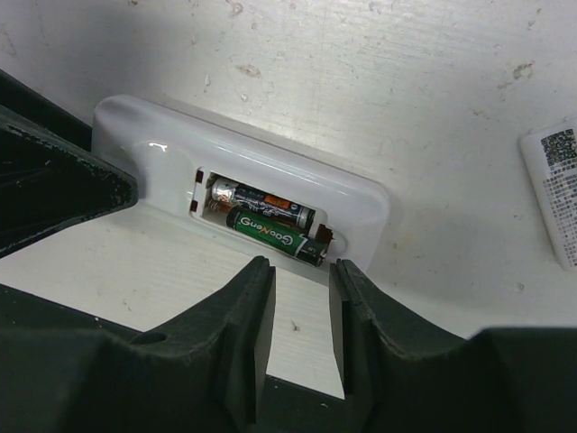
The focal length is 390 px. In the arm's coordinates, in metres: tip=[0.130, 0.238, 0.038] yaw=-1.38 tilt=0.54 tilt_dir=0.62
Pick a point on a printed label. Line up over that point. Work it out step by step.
Printed label: at (572, 198)
Where the gripper would land: (305, 255)
Gap right in the picture: about 0.098 m
Gap up in the picture: about 0.025 m
Picture right, in the arm's axes = (cos(yaw), sin(yaw)) = (cos(-1.38), sin(-1.38)) = (0.190, -0.982)
Picture up, in the arm's axes = (-sin(yaw), cos(yaw)) = (0.982, 0.190)
Move = gap right * picture right + gap up * picture up = 0.098 * (0.190, -0.982) + 0.025 * (0.982, 0.190) = (0.043, -0.091) m
New position = tip + move = (0.130, 0.238) + (0.043, -0.091) = (0.173, 0.147) m
Distance to move = sqrt(0.043^2 + (-0.091)^2) = 0.101 m
Lined up already (within 0.02 m)? 0.101 >= 0.02, so no
